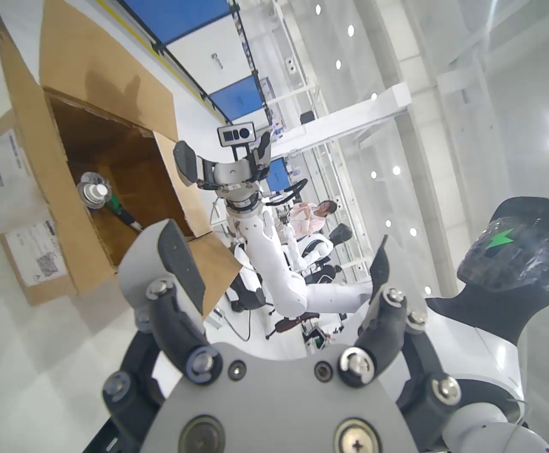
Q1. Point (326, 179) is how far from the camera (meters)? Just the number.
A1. 6.3

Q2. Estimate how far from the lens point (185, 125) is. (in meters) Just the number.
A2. 2.6

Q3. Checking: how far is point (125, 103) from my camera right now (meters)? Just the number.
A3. 0.3

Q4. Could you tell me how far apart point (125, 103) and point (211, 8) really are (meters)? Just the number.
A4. 3.0

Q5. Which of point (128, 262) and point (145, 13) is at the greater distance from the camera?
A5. point (145, 13)

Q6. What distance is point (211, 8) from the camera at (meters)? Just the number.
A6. 2.2

